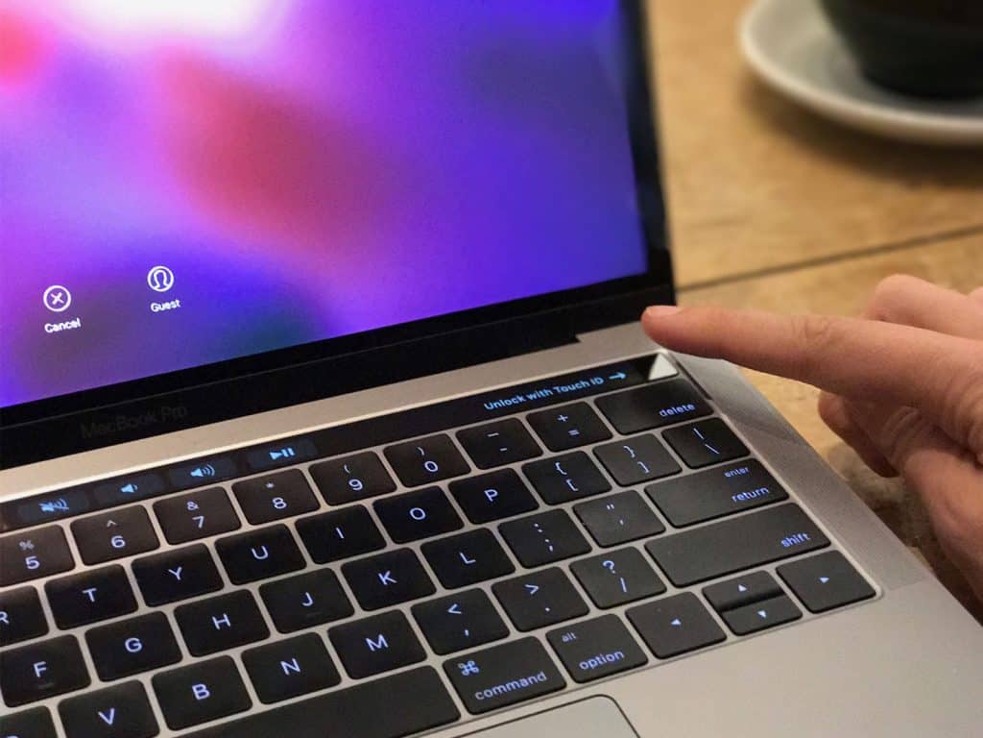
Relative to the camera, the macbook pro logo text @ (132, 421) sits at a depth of 44.4 centimeters.
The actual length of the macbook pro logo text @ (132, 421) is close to 2.7 centimeters.
